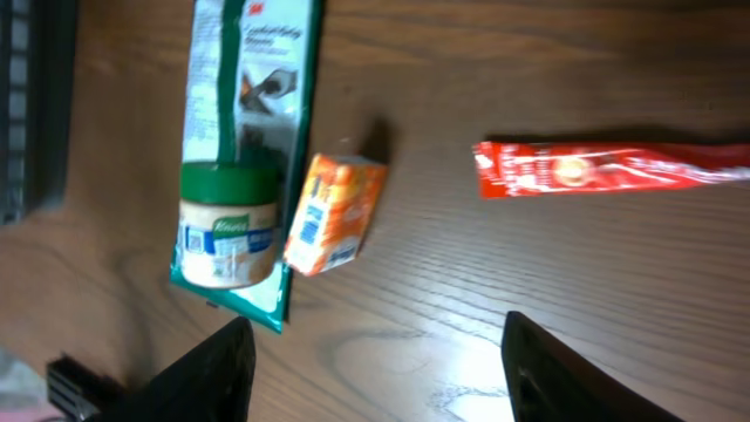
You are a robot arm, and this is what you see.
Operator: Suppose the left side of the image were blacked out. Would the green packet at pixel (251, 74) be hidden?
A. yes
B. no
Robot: A. yes
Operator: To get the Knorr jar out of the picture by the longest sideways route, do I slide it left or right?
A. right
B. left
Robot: A. right
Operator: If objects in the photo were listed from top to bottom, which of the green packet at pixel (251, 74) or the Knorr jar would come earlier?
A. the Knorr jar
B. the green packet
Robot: B. the green packet
